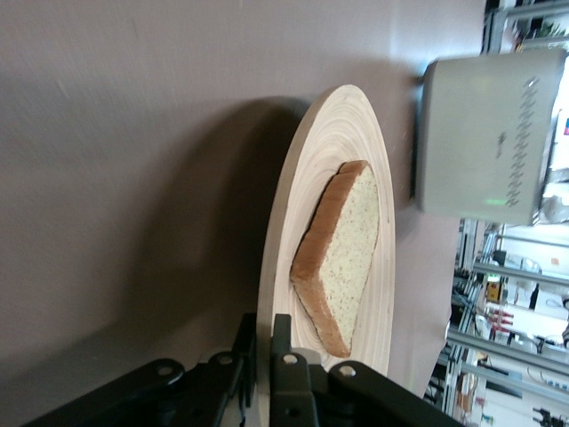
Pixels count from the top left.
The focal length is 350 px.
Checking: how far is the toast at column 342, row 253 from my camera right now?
approximately 23.7 cm
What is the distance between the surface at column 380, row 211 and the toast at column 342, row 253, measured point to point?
approximately 11.2 cm
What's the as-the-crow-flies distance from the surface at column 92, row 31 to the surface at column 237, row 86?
approximately 8.5 cm
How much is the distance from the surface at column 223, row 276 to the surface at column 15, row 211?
approximately 11.6 cm
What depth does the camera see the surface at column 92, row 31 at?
approximately 13.3 cm
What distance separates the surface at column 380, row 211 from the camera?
approximately 33.1 cm
